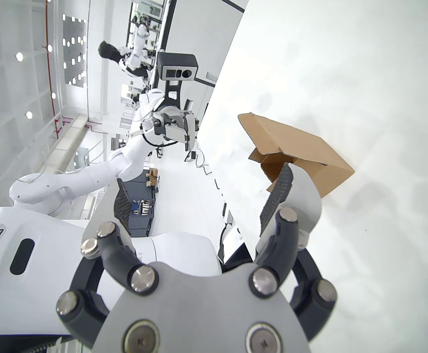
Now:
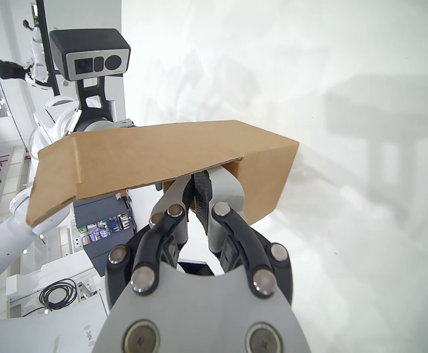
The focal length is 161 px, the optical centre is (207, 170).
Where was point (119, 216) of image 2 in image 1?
[142, 201]
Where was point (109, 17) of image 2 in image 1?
[213, 37]
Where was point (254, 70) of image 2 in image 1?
[337, 104]
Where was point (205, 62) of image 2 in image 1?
[299, 91]
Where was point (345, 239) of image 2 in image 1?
[374, 218]
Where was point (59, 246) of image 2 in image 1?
[83, 210]
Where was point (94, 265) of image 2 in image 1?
hidden
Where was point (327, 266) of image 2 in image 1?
[357, 239]
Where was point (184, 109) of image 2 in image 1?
hidden
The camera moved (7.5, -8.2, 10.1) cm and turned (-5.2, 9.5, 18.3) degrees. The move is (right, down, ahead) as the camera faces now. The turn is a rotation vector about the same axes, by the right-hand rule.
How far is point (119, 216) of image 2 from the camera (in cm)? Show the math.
Match in image 1: (142, 201)
Lens distortion: small
Corrected for the turn = (142, 201) rotated by (5.2, -9.5, -18.3) degrees = (123, 212)
Disparity in x = 123 − 119 = 4 px, too small to triangulate
Depth by eye ≈ 427.8 cm
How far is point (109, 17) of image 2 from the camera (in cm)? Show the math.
Match in image 1: (213, 37)
Lens distortion: too large to triangulate
Depth by eye ≈ 55.5 cm
